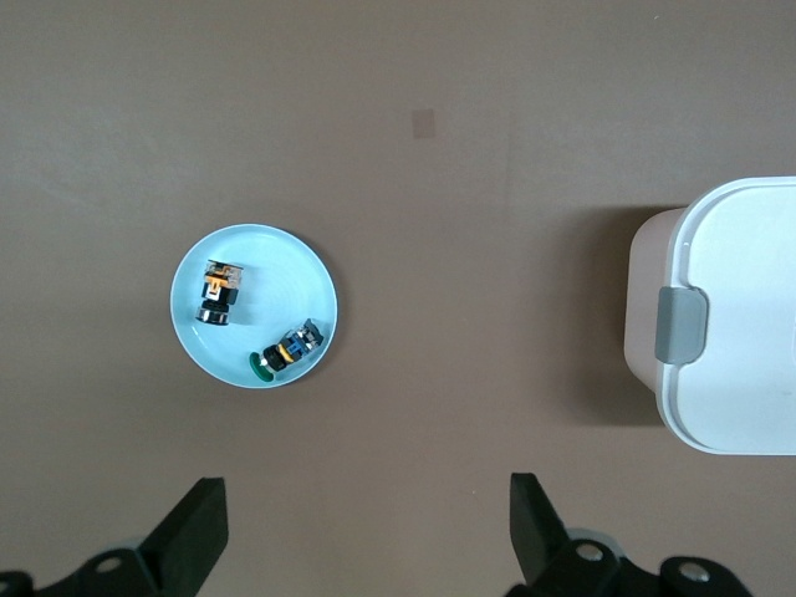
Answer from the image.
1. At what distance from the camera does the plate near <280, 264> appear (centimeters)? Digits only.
54.1
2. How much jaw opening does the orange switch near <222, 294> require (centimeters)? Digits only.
3.3
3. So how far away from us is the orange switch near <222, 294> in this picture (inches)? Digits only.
20.2
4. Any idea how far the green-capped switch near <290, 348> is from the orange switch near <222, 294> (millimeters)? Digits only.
93
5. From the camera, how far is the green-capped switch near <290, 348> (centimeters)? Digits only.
52.2
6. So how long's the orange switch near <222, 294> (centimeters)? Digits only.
6.6
